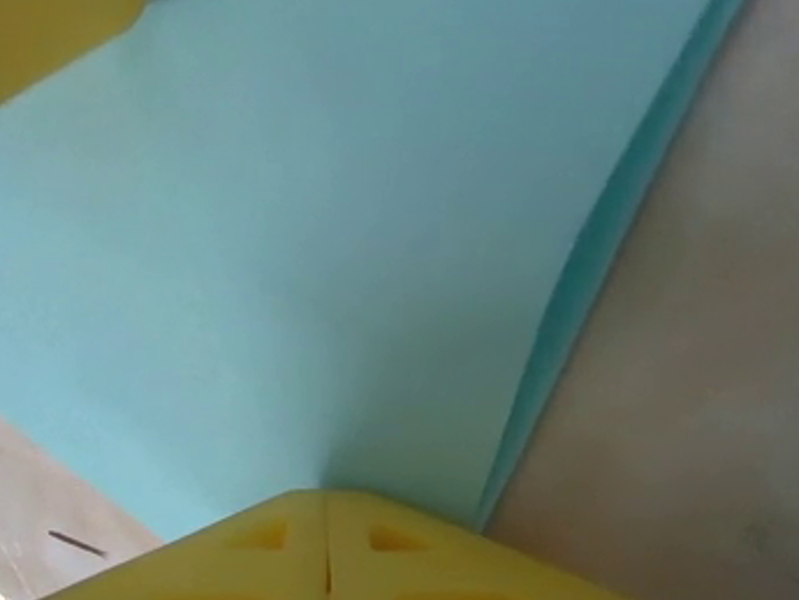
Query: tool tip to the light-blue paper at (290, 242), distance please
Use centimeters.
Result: about 3.2 cm
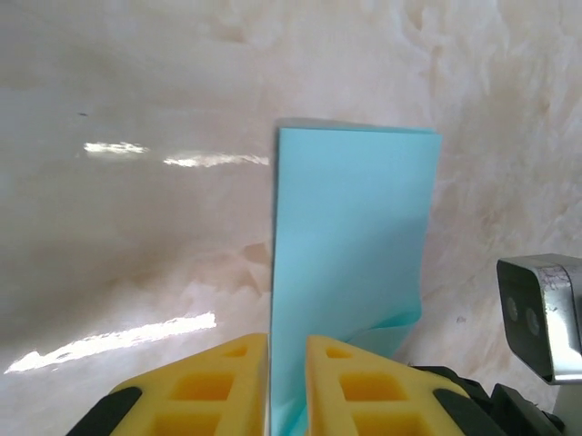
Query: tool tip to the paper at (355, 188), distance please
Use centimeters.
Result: about 7.8 cm
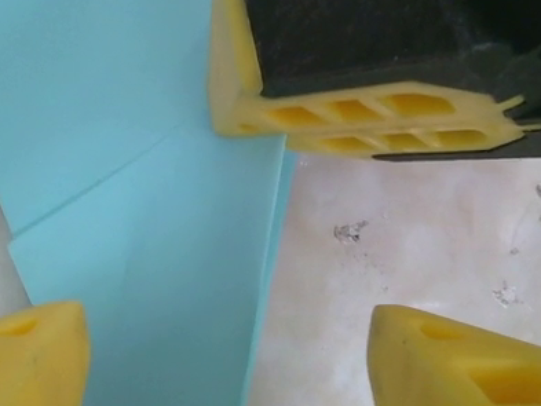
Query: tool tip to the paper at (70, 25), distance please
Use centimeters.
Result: about 11.7 cm
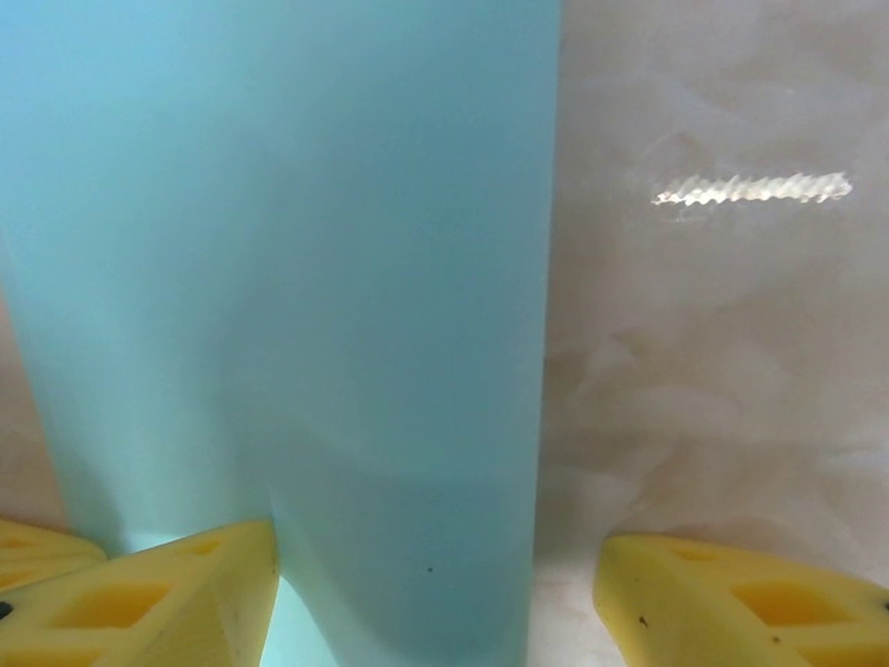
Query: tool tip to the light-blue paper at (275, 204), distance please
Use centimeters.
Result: about 6.2 cm
